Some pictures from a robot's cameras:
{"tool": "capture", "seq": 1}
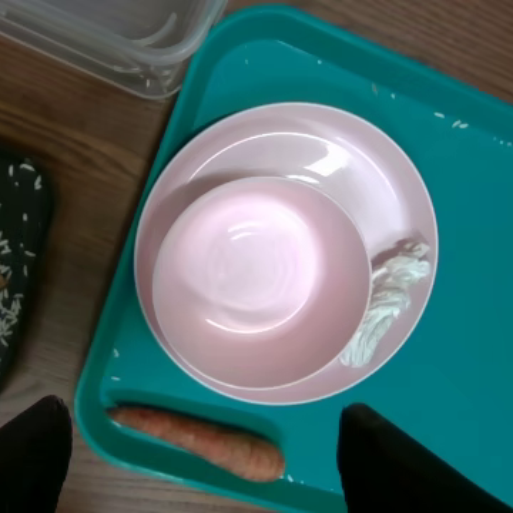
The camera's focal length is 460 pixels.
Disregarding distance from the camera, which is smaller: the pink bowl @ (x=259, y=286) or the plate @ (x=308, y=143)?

the pink bowl

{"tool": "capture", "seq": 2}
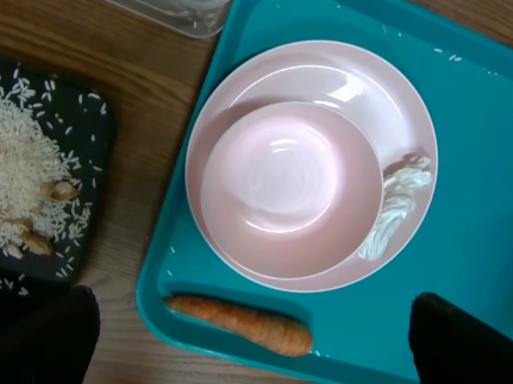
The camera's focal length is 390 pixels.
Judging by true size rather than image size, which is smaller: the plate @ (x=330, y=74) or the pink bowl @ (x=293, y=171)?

the pink bowl

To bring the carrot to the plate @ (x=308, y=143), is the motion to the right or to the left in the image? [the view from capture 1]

right

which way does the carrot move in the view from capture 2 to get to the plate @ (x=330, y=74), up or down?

up

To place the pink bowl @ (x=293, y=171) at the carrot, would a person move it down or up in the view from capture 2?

down

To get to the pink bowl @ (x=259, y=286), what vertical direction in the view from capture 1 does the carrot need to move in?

up

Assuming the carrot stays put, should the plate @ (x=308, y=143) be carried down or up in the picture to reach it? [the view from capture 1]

down

